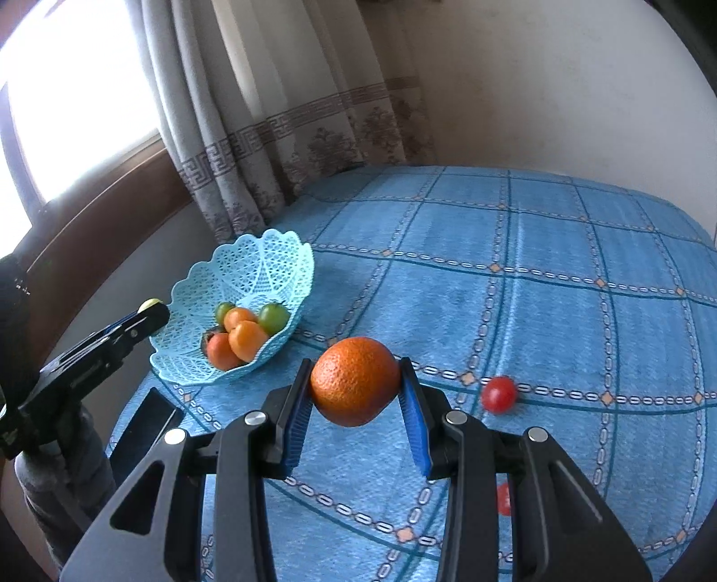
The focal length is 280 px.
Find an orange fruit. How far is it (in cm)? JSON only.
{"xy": [357, 374], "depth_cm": 9.7}
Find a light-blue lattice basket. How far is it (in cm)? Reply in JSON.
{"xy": [252, 271], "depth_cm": 34.6}
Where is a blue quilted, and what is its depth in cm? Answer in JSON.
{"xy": [581, 289], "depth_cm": 21.0}
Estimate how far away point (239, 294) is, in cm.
34.3
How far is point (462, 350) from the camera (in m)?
0.216
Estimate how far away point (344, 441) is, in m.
0.189
